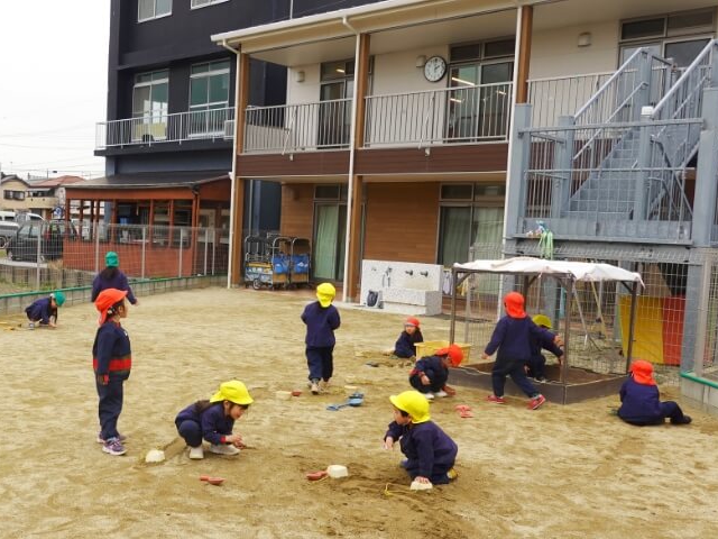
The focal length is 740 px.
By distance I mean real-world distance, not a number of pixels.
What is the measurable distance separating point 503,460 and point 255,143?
16.0 m

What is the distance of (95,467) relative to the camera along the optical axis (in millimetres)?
5491

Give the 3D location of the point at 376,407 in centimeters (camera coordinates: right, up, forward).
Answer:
(18, -146, 785)

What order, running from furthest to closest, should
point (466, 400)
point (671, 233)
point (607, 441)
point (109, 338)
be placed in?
point (671, 233) > point (466, 400) > point (607, 441) > point (109, 338)

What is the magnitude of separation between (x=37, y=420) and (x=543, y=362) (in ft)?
18.7

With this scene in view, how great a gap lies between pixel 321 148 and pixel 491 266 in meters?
13.1

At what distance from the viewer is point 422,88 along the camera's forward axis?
1917 centimetres

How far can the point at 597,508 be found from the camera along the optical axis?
16.8 ft

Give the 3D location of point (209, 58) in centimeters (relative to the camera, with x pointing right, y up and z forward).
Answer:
(-502, 705, 2464)

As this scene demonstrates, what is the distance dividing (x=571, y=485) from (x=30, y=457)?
13.6 feet

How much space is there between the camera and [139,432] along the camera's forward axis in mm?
6484

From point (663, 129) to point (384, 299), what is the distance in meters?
7.62

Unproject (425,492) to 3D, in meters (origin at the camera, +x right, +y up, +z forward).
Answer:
(0.47, -1.58, 5.23)

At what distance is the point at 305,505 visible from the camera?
488cm

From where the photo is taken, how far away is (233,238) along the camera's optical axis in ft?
68.4

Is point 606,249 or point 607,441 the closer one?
point 607,441

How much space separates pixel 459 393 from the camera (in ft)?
28.7

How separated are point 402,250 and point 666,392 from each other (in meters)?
11.1

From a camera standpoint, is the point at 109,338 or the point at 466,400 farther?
the point at 466,400

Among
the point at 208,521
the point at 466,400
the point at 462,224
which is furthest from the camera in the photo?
the point at 462,224

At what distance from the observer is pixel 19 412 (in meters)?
6.97

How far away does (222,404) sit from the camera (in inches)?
227

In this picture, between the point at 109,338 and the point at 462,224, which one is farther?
the point at 462,224
